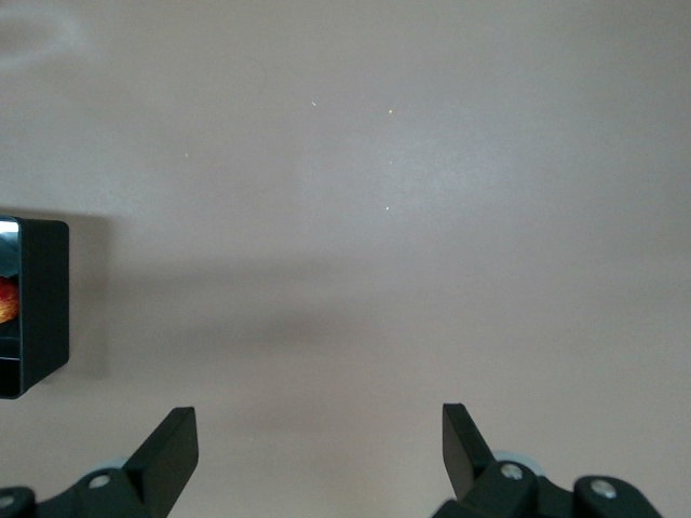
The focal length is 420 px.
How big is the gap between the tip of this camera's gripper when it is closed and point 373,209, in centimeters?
46.1

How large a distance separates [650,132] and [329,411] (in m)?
0.61

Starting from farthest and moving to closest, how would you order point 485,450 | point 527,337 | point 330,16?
point 527,337 > point 330,16 > point 485,450

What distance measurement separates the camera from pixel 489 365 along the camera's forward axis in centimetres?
62.1

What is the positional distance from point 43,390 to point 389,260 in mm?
580

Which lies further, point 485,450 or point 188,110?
point 188,110

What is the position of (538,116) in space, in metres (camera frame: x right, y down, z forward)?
(0.265, -0.202, 0.579)

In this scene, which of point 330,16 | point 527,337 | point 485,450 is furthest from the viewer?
point 527,337

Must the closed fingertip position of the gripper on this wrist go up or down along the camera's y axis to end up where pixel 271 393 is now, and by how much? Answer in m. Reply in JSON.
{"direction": "down", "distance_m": 0.144}

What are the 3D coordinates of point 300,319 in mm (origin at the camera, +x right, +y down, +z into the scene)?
(-71, 89, 625)

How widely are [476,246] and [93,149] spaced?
578 mm

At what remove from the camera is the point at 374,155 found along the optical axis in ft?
1.95

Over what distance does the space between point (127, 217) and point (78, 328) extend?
0.19 meters

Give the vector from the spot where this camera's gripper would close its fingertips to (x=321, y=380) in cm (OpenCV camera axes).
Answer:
(-3.0, 12.2, 47.0)

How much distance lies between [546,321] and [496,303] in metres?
0.08

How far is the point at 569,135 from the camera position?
58.0 cm

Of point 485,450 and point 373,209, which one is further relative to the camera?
point 373,209

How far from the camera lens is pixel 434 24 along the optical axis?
570 millimetres

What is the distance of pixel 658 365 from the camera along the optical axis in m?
0.61

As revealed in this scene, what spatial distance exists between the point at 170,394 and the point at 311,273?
0.29m

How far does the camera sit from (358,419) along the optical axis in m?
0.64

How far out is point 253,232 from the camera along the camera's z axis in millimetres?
613

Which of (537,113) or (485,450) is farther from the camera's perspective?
(537,113)

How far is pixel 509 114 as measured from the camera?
1.903 feet

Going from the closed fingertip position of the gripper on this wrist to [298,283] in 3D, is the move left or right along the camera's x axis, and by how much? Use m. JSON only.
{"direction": "left", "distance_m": 0.063}

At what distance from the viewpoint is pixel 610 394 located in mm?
618

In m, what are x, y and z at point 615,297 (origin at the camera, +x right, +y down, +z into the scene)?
(0.389, 0.053, 0.602)
